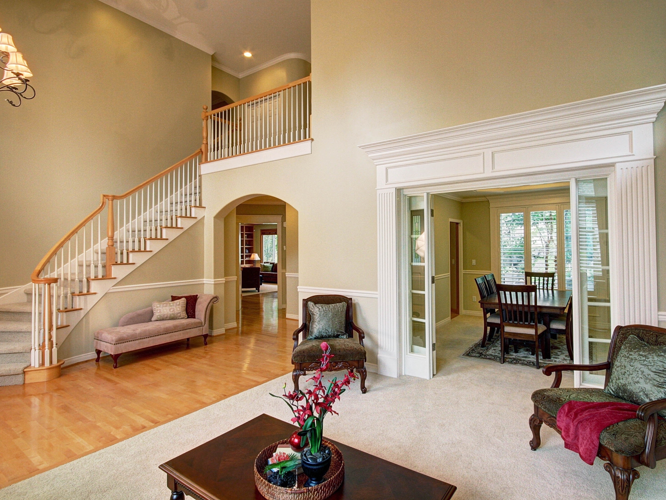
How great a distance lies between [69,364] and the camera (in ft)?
15.8

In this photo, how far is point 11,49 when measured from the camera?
315 centimetres

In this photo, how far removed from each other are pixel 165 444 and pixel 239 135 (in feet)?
17.2

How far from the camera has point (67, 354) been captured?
4.83 m

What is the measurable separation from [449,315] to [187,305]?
16.4 ft

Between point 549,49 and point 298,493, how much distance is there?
4.09 m

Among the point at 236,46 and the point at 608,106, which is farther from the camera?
the point at 236,46

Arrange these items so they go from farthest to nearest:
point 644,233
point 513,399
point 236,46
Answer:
point 236,46, point 513,399, point 644,233

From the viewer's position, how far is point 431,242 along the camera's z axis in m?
4.33

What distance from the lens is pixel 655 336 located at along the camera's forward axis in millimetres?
2460

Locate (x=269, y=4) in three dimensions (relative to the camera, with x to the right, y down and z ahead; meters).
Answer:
(-1.14, -4.40, 6.45)

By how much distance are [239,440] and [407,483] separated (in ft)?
3.27

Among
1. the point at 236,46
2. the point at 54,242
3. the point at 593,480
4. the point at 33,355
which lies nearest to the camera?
the point at 593,480

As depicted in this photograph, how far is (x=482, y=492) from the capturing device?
2.21 m

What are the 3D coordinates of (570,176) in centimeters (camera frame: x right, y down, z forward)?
(223, -69, 332)

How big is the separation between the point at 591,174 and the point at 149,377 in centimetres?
524

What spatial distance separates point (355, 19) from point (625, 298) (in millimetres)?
4291

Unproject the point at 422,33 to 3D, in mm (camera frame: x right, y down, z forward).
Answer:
(1013, -2453, 4049)

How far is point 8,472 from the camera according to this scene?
2506 mm

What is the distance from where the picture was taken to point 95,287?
515 cm

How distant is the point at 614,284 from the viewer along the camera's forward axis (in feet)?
10.1

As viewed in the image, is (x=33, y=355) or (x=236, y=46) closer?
(x=33, y=355)

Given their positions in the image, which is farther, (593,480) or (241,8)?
(241,8)
